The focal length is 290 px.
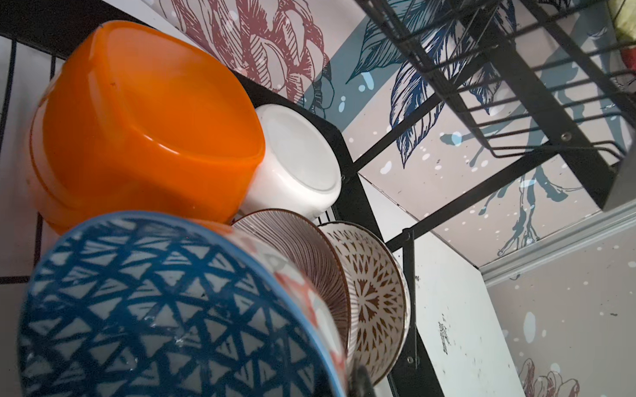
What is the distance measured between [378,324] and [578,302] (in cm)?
65.4

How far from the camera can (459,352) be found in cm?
43.2

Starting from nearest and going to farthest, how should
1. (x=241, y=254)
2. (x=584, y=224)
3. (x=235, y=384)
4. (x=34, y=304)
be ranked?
(x=241, y=254) < (x=34, y=304) < (x=235, y=384) < (x=584, y=224)

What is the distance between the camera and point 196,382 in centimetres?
13.4

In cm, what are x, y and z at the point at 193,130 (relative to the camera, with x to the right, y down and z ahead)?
(-6.1, -3.1, 15.4)

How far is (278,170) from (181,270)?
11.7 centimetres

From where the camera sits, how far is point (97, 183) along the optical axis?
5.73 inches

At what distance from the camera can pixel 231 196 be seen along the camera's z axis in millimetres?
183

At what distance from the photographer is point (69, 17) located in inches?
8.03

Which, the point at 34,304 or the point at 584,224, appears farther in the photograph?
the point at 584,224

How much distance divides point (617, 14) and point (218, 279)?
1.212ft

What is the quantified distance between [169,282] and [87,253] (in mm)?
35

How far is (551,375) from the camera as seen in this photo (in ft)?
1.821

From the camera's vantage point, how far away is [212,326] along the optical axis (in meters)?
0.135

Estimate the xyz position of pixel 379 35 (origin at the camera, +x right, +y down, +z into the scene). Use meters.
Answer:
(0.087, -0.209, 0.407)

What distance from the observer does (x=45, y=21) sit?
202mm

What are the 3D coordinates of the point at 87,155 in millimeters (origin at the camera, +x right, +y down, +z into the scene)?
(-103, -18, 142)

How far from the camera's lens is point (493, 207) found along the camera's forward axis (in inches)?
24.25

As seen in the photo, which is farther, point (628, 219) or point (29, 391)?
point (628, 219)

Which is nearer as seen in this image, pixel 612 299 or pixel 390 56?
pixel 390 56

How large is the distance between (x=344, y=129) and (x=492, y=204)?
37.7cm

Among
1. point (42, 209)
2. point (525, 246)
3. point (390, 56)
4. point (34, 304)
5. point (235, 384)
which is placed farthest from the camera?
point (525, 246)

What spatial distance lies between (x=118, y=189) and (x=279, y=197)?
0.355 feet
